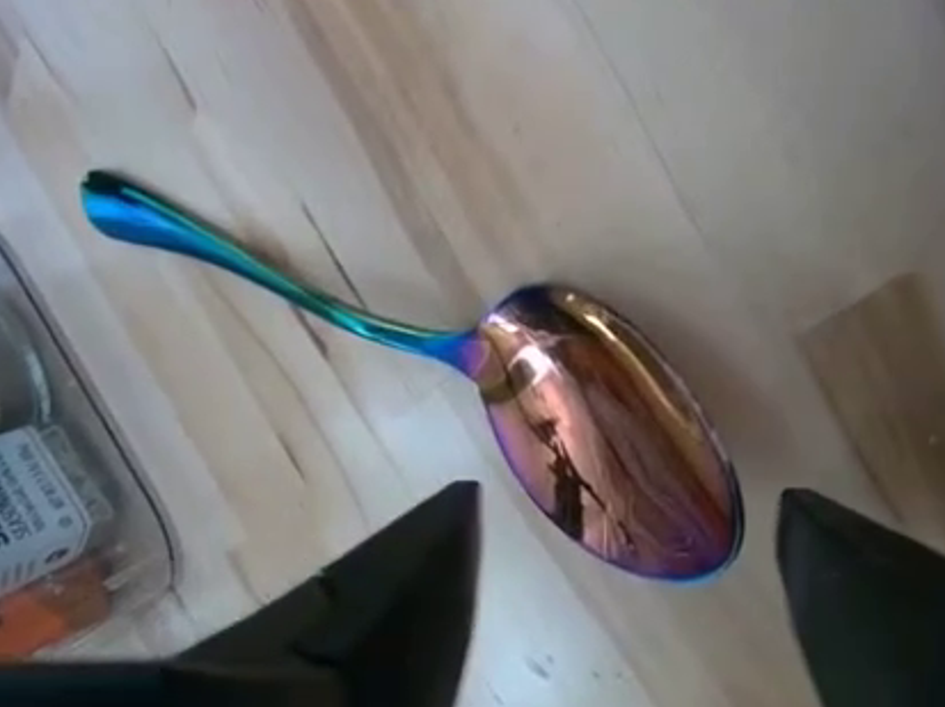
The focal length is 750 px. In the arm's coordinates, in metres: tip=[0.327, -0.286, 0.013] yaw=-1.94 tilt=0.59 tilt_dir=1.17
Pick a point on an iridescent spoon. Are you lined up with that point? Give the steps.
Iridescent spoon: at (609, 461)
Spot straight below the gripper: (635, 515)
Error right in the image ≈ -0.005 m
Error up in the image ≈ 0.008 m
Image right, in the arm's axes = (cos(yaw), sin(yaw)) = (cos(-1.94), sin(-1.94)) = (-0.361, -0.933)
Image up, in the arm's axes = (-sin(yaw), cos(yaw)) = (0.933, -0.361)
Move = error right * image right + error up * image up = -0.005 * (-0.361, -0.933) + 0.008 * (0.933, -0.361) = (0.009, 0.002) m
Target = tip + move = (0.327, -0.286) + (0.009, 0.002) = (0.336, -0.284) m
Distance to move = sqrt(0.009^2 + 0.002^2) = 0.009 m
Lined up (within 0.02 m)? 0.009 < 0.02, so yes
